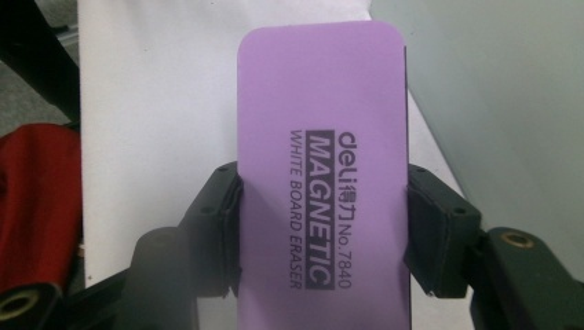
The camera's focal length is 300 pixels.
Q1. Compute the depth of the whiteboard eraser at (321, 172) in camera coordinates.
A1. 88 millimetres

Q2. What's the distance to pixel (532, 54) from the camera position?
A2. 109 millimetres

Q3. What's the distance between the whiteboard eraser at (321, 172) and pixel (420, 274)?
A3. 38 millimetres

Q4. Please tell me whether pixel (581, 149) or pixel (477, 242) is farther from the camera.
A4. Pixel (581, 149)

Q5. Give me the range from the camera to pixel (349, 72).
A5. 88 millimetres

Q6. How far off is pixel (420, 274) from whoever took this picture?
A6. 80 millimetres

